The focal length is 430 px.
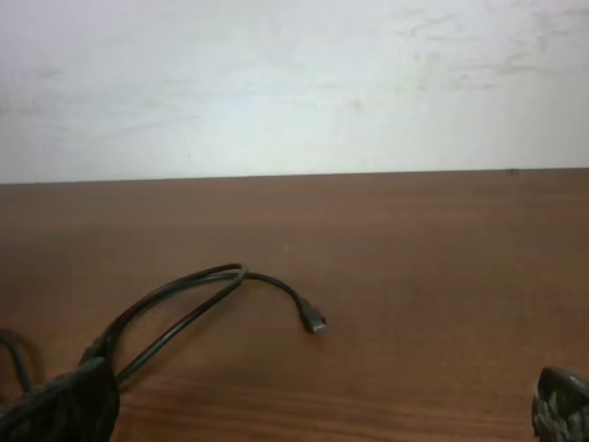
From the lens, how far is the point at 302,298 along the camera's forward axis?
0.397 m

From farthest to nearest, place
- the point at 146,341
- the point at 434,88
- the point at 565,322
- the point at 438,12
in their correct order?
the point at 434,88 → the point at 438,12 → the point at 146,341 → the point at 565,322

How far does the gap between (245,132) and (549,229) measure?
1.389 ft

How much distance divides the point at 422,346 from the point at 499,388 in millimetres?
62

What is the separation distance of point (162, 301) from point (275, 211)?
192 millimetres

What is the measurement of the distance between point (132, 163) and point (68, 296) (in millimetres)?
308

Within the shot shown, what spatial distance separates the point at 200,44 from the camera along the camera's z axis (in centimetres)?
59.7

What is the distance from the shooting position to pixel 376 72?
562 millimetres

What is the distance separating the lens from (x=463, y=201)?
51.5cm

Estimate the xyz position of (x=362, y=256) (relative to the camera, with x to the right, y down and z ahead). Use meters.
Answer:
(0.071, 0.037, 0.443)

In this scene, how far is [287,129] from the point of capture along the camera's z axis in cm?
62.7

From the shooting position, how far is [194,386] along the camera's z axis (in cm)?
32.4

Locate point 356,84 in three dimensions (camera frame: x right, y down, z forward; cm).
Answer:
(8.5, -18.3, 57.5)

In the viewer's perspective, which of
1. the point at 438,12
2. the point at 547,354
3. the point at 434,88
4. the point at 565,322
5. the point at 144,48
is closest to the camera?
the point at 547,354

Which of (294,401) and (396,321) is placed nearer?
(294,401)

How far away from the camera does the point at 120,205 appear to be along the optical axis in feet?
2.109

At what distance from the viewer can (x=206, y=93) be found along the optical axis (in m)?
0.629

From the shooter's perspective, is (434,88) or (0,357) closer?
(0,357)

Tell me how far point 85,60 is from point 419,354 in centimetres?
61.0

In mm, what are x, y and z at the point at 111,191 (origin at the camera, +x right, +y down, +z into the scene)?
(-283, -46, 695)

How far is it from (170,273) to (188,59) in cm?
31.5

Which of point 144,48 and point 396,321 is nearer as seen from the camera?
point 396,321

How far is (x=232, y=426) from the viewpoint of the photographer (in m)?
0.288
